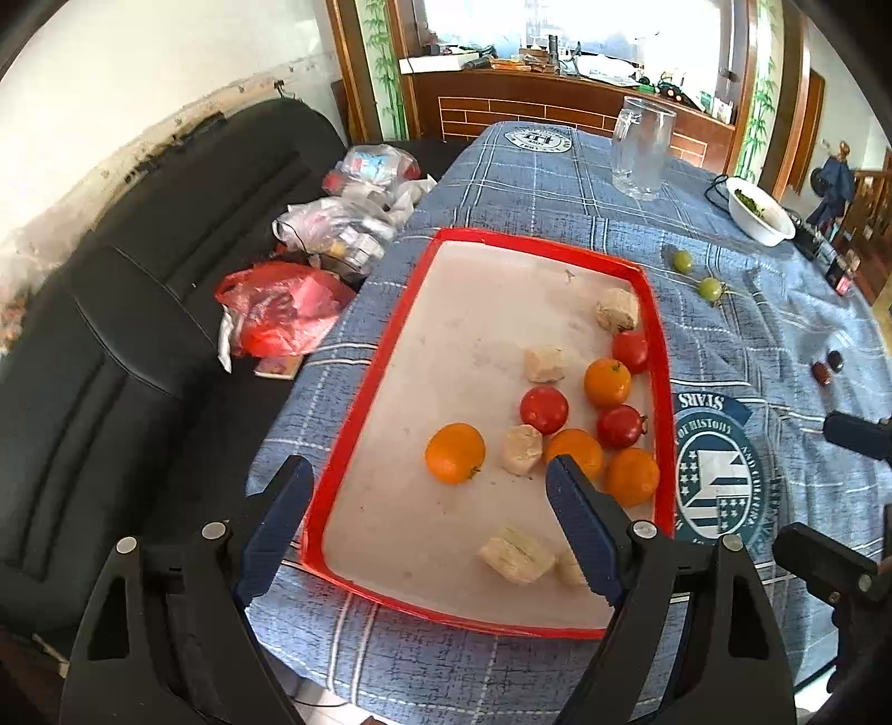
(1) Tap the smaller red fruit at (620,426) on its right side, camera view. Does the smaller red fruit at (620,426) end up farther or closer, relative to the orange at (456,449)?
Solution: closer
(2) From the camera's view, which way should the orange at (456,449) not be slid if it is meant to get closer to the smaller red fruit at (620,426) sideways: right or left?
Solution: left
